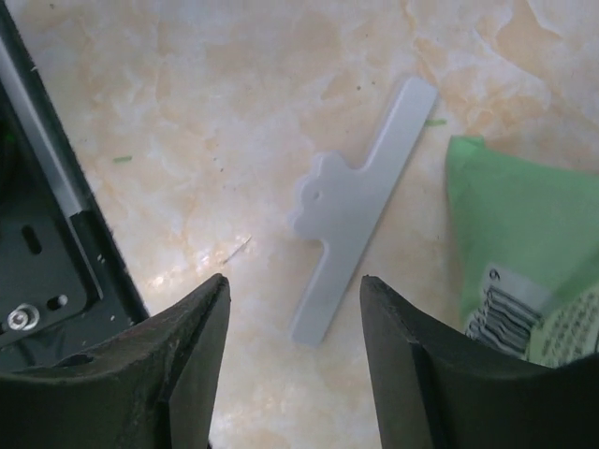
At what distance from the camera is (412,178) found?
21.4 centimetres

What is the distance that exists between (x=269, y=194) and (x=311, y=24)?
0.300ft

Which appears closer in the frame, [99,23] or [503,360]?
[503,360]

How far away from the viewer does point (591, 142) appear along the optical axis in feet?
0.684

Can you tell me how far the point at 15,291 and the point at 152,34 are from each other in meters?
0.154

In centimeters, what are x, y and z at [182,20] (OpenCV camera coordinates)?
(-6.2, -10.8, 21.5)

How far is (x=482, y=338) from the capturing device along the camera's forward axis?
0.169 m

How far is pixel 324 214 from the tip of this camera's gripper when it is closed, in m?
0.073

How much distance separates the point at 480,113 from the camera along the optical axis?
8.28 inches

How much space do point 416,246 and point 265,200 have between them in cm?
8.4

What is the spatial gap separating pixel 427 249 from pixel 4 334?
9.03 inches

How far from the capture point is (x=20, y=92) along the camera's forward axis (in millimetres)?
217

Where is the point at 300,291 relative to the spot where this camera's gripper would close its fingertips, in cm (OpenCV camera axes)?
(0.2, 1.5, 7.0)

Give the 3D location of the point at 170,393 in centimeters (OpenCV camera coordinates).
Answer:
(-2.7, 3.5, 8.3)

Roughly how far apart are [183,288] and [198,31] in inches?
5.41

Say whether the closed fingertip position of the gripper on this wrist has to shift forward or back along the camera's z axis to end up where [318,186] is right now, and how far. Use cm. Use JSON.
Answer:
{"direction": "forward", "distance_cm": 6.6}

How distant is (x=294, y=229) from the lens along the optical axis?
0.217 m

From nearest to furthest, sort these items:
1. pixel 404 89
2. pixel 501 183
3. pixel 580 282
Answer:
pixel 580 282, pixel 501 183, pixel 404 89

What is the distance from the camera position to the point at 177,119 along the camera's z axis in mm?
217

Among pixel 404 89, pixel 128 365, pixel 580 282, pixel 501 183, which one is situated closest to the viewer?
pixel 128 365

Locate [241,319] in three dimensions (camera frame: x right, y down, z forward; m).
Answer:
(-0.032, 0.052, 0.221)

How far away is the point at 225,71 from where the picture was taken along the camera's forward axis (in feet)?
0.705

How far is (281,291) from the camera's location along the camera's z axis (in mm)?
219

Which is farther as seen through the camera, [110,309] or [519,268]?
[110,309]

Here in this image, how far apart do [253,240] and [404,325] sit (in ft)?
0.439

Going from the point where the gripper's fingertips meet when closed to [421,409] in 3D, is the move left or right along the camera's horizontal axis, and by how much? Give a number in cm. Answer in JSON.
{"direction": "right", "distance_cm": 2.5}
